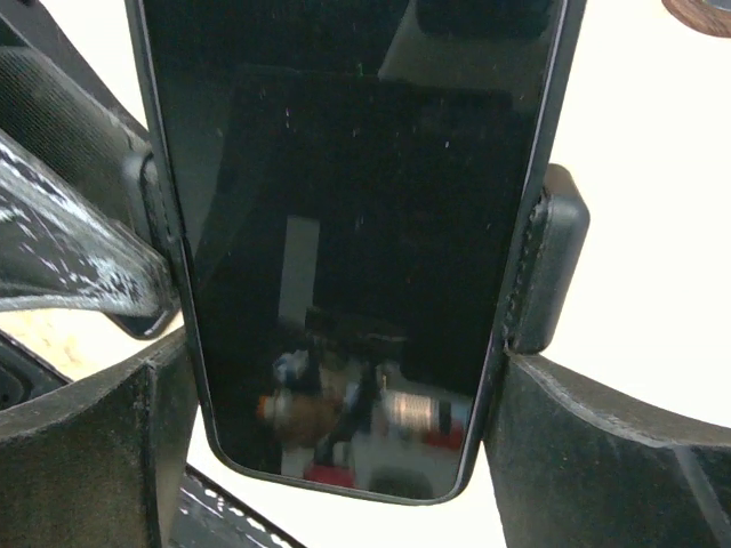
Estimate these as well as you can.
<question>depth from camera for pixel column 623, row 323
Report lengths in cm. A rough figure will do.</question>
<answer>Somewhere near 31 centimeters.</answer>
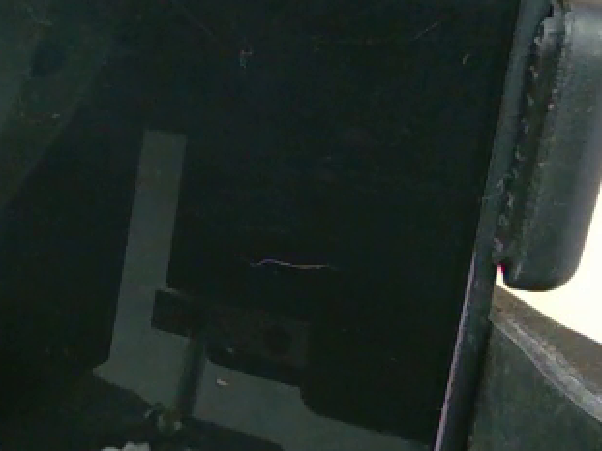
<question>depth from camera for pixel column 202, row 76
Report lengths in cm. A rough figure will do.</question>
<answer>Somewhere near 10 centimeters.</answer>
